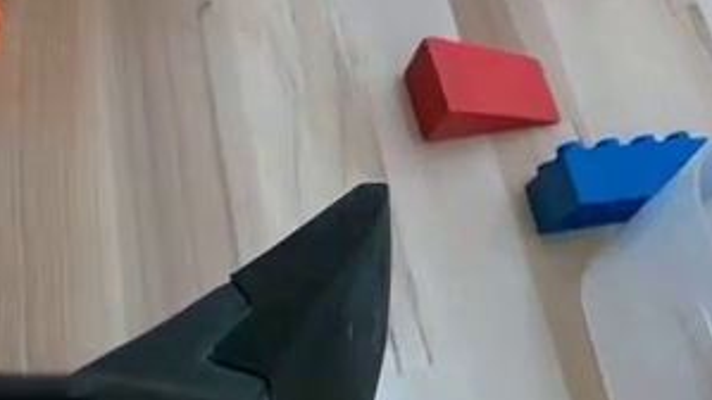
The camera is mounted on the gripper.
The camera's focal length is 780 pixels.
What's the red block at [477, 86]'s width, in inches?
Answer:
1.3 inches
The red block at [477, 86] and the blue block at [594, 186]: distance, in inches?
Answer:
2.2 inches
Give the depth of the red block at [477, 86] relative to the camera. Use inches.
Answer:
11.0 inches
